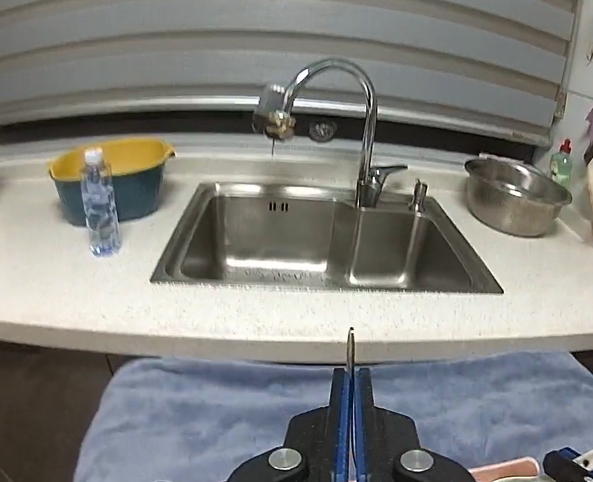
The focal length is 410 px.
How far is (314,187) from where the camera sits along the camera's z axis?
0.987 metres

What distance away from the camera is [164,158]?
2.511 ft

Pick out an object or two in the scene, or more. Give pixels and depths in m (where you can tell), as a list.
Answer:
- thin gold utensil (351, 348)
- tall faucet (369, 120): 0.828 m
- blue towel (219, 406): 0.464 m
- steel sink (325, 242): 0.991 m
- steel colander (517, 197): 0.773 m
- yellow-blue basin (121, 181): 0.694 m

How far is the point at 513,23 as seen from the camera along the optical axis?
860mm

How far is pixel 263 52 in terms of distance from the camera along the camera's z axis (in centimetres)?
91.0

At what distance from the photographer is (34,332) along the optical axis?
490mm

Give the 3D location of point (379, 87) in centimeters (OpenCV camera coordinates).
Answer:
(19.7, -38.8, 95.8)

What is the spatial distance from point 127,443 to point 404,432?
16.95 inches

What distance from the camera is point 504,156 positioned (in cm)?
107.8

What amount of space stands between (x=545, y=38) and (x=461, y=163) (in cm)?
45.5

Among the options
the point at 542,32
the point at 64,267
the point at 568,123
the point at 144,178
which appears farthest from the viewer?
the point at 568,123

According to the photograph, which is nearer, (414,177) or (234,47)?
(234,47)

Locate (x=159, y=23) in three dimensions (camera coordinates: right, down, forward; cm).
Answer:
(-34.9, -53.2, 85.8)

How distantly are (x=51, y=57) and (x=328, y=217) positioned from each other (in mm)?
870

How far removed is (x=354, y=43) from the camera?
90.5cm

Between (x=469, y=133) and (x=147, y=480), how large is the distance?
1083 millimetres

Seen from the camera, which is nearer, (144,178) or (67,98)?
(144,178)

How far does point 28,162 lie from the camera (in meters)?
0.950
